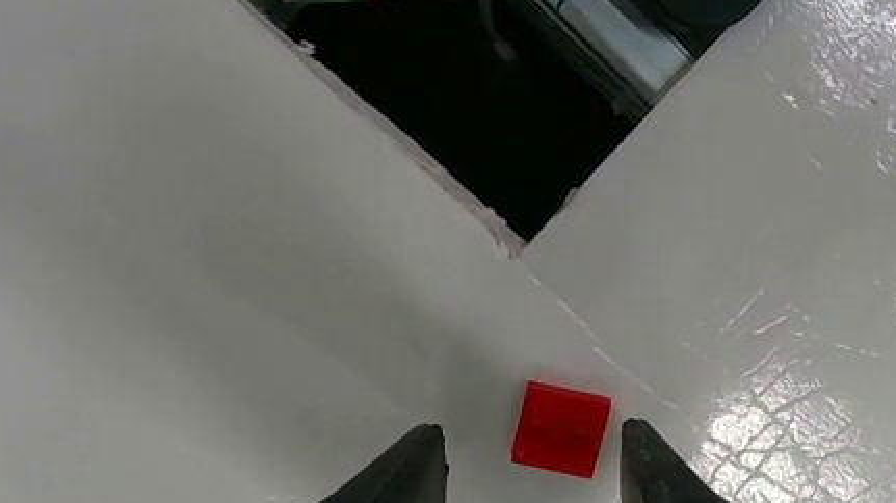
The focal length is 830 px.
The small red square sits 0.16 m from the camera.
